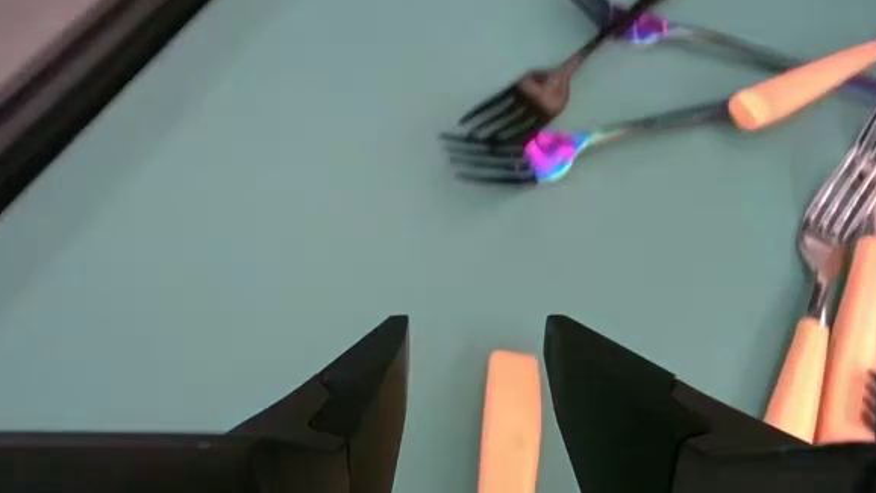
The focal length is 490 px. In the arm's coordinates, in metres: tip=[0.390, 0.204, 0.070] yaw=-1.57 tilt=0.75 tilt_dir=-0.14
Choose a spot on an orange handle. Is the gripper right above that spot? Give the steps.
Orange handle: at (511, 408)
Where the gripper would land: (432, 380)
Gap right in the picture ~ 0.026 m
Gap up in the picture ~ -0.010 m
Picture right, in the arm's axes = (cos(yaw), sin(yaw)) = (cos(-1.57), sin(-1.57)) = (0.001, -1.000)
Picture up, in the arm's axes = (-sin(yaw), cos(yaw)) = (1.000, 0.001)
Move = gap right * picture right + gap up * picture up = 0.026 * (0.001, -1.000) + (-0.010) * (1.000, 0.001) = (-0.010, -0.026) m
Target = tip + move = (0.390, 0.204) + (-0.010, -0.026) = (0.380, 0.178) m
Length of the move = sqrt((-0.010)**2 + (-0.026)**2) = 0.028 m
Lined up (within 0.02 m)? 0.028 >= 0.02, so no
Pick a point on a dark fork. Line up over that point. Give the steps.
Dark fork: at (522, 108)
Where the gripper would land: (432, 380)
Gap right in the picture ~ 0.038 m
Gap up in the picture ~ 0.117 m
Picture right, in the arm's axes = (cos(yaw), sin(yaw)) = (cos(-1.57), sin(-1.57)) = (0.001, -1.000)
Picture up, in the arm's axes = (-sin(yaw), cos(yaw)) = (1.000, 0.001)
Move = gap right * picture right + gap up * picture up = 0.038 * (0.001, -1.000) + 0.117 * (1.000, 0.001) = (0.117, -0.038) m
Target = tip + move = (0.390, 0.204) + (0.117, -0.038) = (0.507, 0.166) m
Length of the move = sqrt(0.117**2 + (-0.038)**2) = 0.123 m
Lined up before the move (within 0.02 m)? 0.123 >= 0.02, so no
